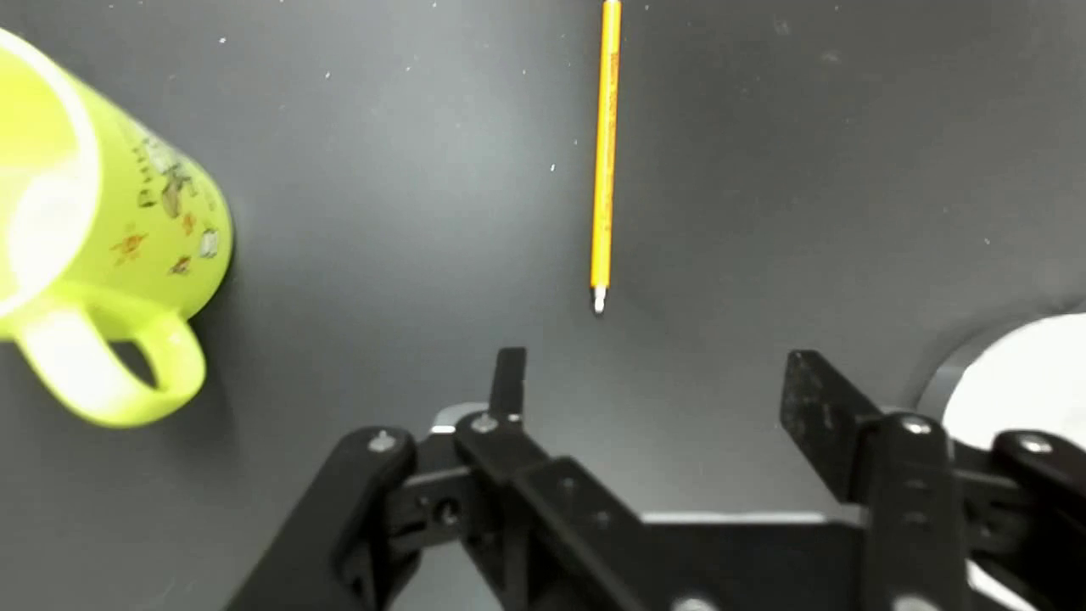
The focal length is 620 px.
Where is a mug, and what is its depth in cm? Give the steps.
Position in the image: (161, 194)
Endpoints: (116, 105), (116, 427)
Size in pixels = 427 - 105 = 322 px
Real size ≈ 9.7 cm
Distance from the camera = focal length × real size / size in pixels = 620 × 9.7 / 322 = 18.7 cm
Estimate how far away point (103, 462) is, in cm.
25.2
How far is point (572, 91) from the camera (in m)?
0.281
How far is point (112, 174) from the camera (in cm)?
17.4
